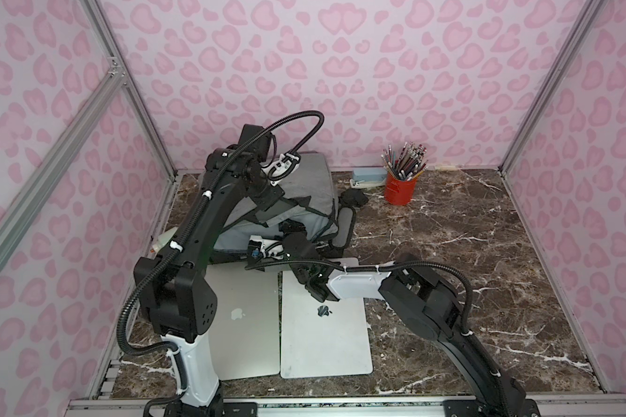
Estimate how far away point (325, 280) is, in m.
0.75
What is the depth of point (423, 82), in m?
1.03
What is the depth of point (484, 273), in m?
0.98
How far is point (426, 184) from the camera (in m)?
1.20
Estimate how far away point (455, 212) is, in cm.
111.3
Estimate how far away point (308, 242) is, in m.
0.77
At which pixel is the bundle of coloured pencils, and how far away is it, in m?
(411, 161), 1.042 m
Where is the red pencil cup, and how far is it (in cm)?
(396, 191), 108.3 cm
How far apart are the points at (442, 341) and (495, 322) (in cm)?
38.1
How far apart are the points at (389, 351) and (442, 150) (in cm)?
69.8
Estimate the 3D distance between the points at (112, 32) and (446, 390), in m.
1.19
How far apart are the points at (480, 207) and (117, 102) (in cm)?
113.2
